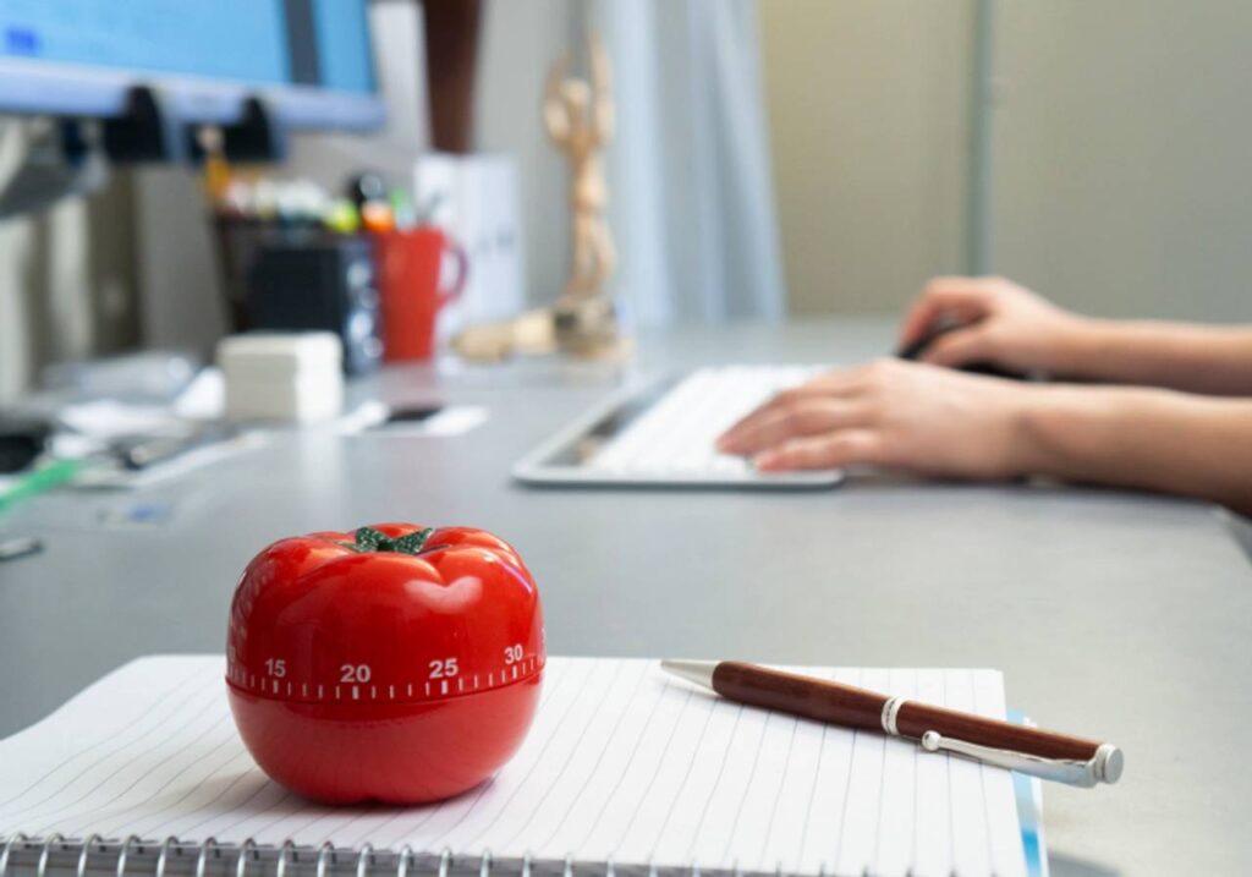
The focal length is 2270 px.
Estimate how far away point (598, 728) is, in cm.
63.8
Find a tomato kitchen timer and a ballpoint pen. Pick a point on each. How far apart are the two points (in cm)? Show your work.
Tomato kitchen timer: at (384, 662), depth ≈ 58.6 cm
Ballpoint pen: at (909, 721), depth ≈ 61.8 cm
Offset across the image ≈ 14.1 cm
Depth offset = 61.8 - 58.6 = 3.2 cm
Distance = sqrt(offset across the image^2 + depth offset^2) = sqrt(14.1^2 + 3.2^2) = 14.5 cm
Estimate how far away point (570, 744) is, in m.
0.628
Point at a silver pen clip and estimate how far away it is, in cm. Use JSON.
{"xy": [1034, 763], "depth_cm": 59.4}
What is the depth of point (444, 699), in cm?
58.9
